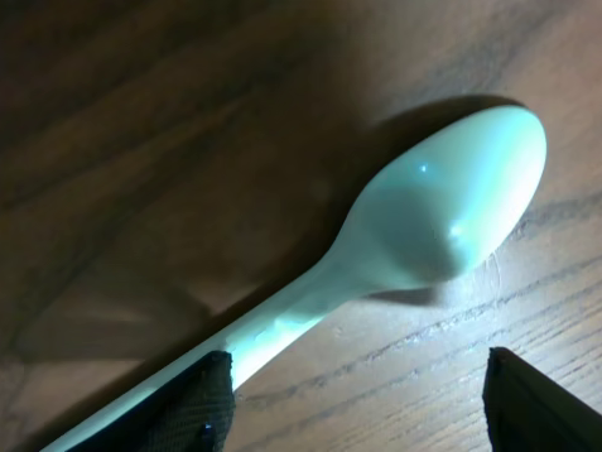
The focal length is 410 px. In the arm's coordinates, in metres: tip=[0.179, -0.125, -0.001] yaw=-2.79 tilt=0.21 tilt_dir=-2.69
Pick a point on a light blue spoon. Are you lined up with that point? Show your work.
Light blue spoon: at (438, 210)
Where the gripper would land: (336, 334)
Offset right in the picture ~ 0.020 m
Offset up in the picture ~ 0.037 m
Picture right, in the arm's axes = (cos(yaw), sin(yaw)) = (cos(-2.79), sin(-2.79)) = (-0.939, -0.344)
Picture up, in the arm's axes = (-sin(yaw), cos(yaw)) = (0.344, -0.939)
Move = offset right * picture right + offset up * picture up = 0.020 * (-0.939, -0.344) + 0.037 * (0.344, -0.939) = (-0.006, -0.042) m
Goal = tip + move = (0.179, -0.125) + (-0.006, -0.042) = (0.173, -0.167) m
Distance to move = sqrt((-0.006)**2 + (-0.042)**2) = 0.042 m
Lined up (within 0.02 m)? 0.042 >= 0.02, so no
